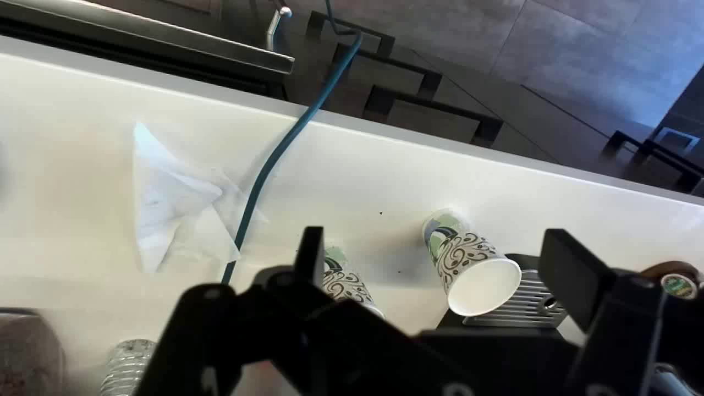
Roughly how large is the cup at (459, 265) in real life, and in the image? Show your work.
Real size: about 12.5 cm
Edge pixels: (423, 234), (503, 303)
Size in the image = sqrt((503 - 423)^2 + (303 - 234)^2) = 106 px
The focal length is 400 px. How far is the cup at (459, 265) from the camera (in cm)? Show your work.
Depth = focal length * real size / size in the image = 400 * 12.5 / 106 = 47.2 cm
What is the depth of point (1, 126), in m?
0.342
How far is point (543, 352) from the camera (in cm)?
8.9
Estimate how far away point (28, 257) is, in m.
0.419
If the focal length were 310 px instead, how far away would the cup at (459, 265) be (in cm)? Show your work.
Depth = focal length * real size / size in the image = 310 * 12.5 / 106 = 36.6 cm
